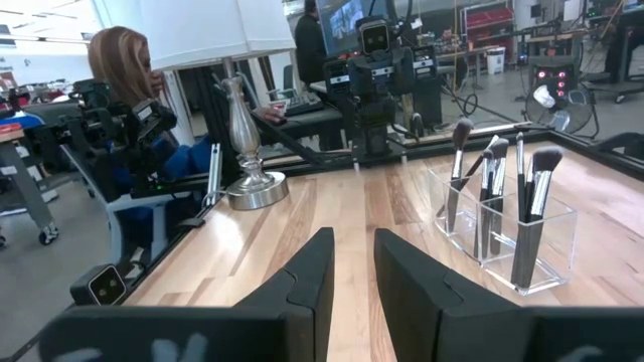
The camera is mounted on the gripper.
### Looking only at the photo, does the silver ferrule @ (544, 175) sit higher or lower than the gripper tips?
Higher

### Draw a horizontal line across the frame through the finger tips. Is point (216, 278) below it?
Yes

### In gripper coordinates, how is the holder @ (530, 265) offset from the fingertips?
Right 187 millimetres, down 128 millimetres, forward 166 millimetres

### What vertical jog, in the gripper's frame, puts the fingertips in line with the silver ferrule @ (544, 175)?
Down 49 millimetres

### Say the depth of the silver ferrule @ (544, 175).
~315 millimetres

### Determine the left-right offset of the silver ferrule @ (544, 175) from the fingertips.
Right 204 millimetres

